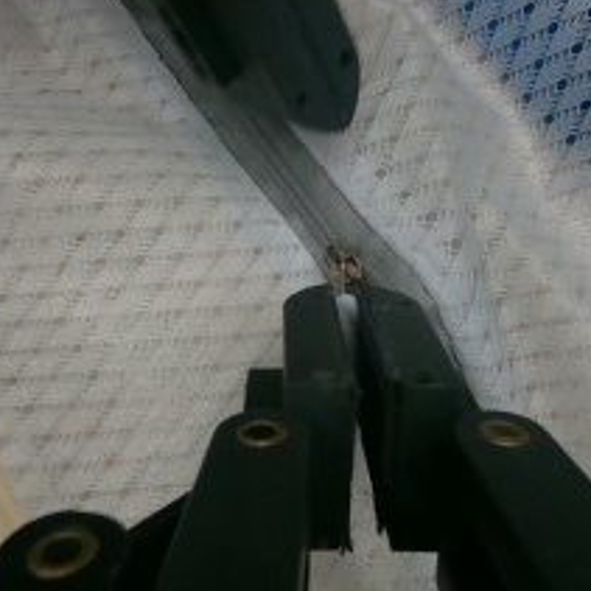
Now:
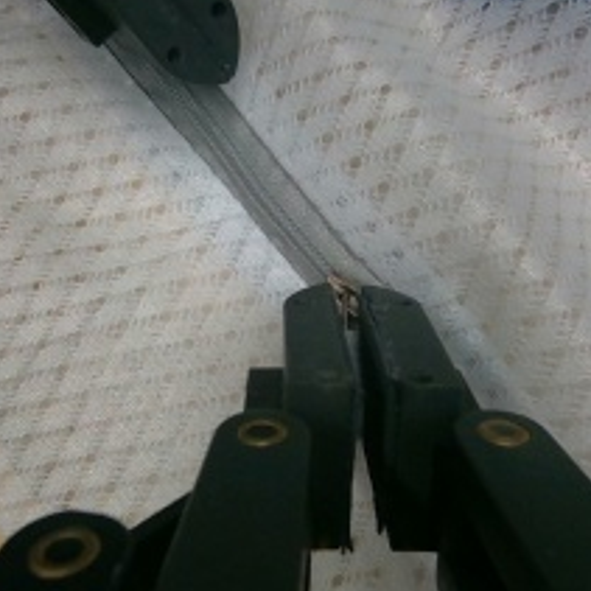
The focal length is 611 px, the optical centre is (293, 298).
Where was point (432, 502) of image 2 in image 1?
on the gripper
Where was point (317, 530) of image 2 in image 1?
on the gripper
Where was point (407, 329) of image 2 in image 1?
on the gripper
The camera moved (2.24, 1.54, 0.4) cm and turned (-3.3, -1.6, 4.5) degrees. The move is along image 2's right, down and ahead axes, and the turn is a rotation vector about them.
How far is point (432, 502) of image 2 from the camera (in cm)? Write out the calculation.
Same point in image 1: it moves with the camera, so can't triangulate
Depth ≈ 7.1 cm
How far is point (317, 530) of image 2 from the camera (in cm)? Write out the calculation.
Same point in image 1: it moves with the camera, so can't triangulate
Depth ≈ 7.1 cm
